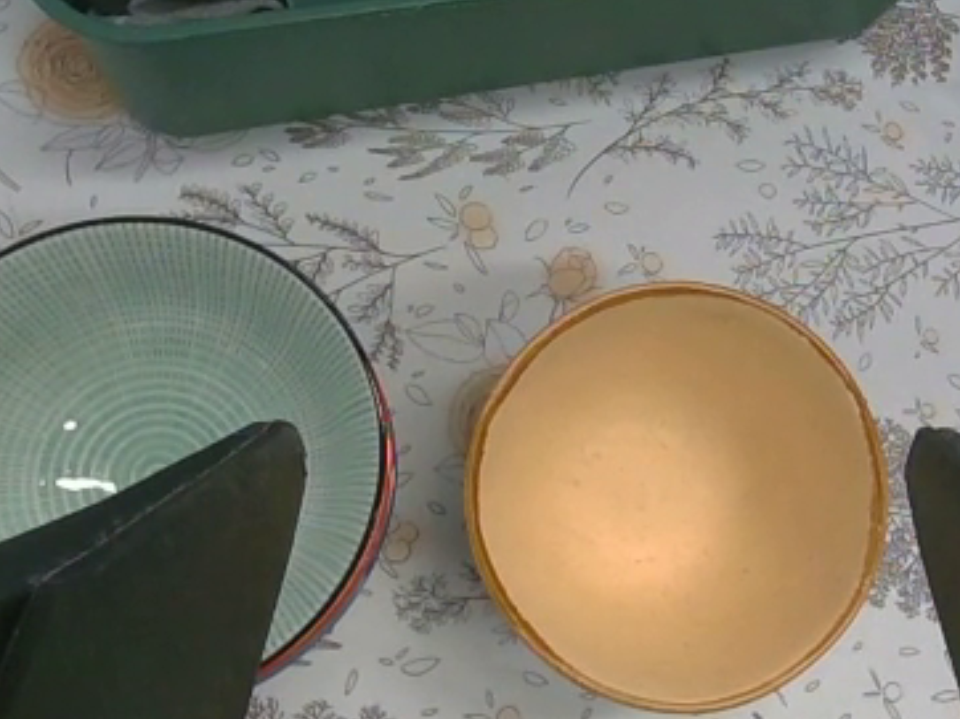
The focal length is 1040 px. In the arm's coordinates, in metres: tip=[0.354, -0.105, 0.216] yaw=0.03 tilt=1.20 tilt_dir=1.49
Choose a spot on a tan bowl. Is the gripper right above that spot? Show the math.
Tan bowl: at (677, 476)
Spot straight below the gripper: (480, 536)
Offset right in the image: about 0.067 m
Offset up in the image: about 0.024 m
Image right, in the arm's axes = (cos(yaw), sin(yaw)) = (cos(0.03), sin(0.03)) = (1.000, 0.030)
Image up, in the arm's axes = (-sin(yaw), cos(yaw)) = (-0.030, 1.000)
Move = offset right * image right + offset up * image up = 0.067 * (1.000, 0.030) + 0.024 * (-0.030, 1.000) = (0.066, 0.026) m
Goal = tip + move = (0.354, -0.105) + (0.066, 0.026) = (0.420, -0.079) m
Distance to move = sqrt(0.066^2 + 0.026^2) = 0.071 m
Lined up (within 0.02 m)? 0.071 >= 0.02, so no
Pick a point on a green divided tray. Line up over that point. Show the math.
Green divided tray: at (401, 11)
Spot straight below the gripper: (480, 536)
Offset right in the image: about -0.029 m
Offset up in the image: about 0.139 m
Image right, in the arm's axes = (cos(yaw), sin(yaw)) = (cos(0.03), sin(0.03)) = (1.000, 0.030)
Image up, in the arm's axes = (-sin(yaw), cos(yaw)) = (-0.030, 1.000)
Move = offset right * image right + offset up * image up = -0.029 * (1.000, 0.030) + 0.139 * (-0.030, 1.000) = (-0.033, 0.138) m
Goal = tip + move = (0.354, -0.105) + (-0.033, 0.138) = (0.321, 0.033) m
Distance to move = sqrt((-0.033)^2 + 0.138^2) = 0.142 m
Lined up before the move (within 0.02 m)? 0.142 >= 0.02, so no
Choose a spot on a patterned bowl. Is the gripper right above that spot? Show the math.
Patterned bowl: at (112, 343)
Spot straight below the gripper: (480, 536)
Offset right in the image: about -0.095 m
Offset up in the image: about 0.047 m
Image right, in the arm's axes = (cos(yaw), sin(yaw)) = (cos(0.03), sin(0.03)) = (1.000, 0.030)
Image up, in the arm's axes = (-sin(yaw), cos(yaw)) = (-0.030, 1.000)
Move = offset right * image right + offset up * image up = -0.095 * (1.000, 0.030) + 0.047 * (-0.030, 1.000) = (-0.096, 0.044) m
Goal = tip + move = (0.354, -0.105) + (-0.096, 0.044) = (0.258, -0.061) m
Distance to move = sqrt((-0.096)^2 + 0.044^2) = 0.106 m
Lined up (within 0.02 m)? 0.106 >= 0.02, so no
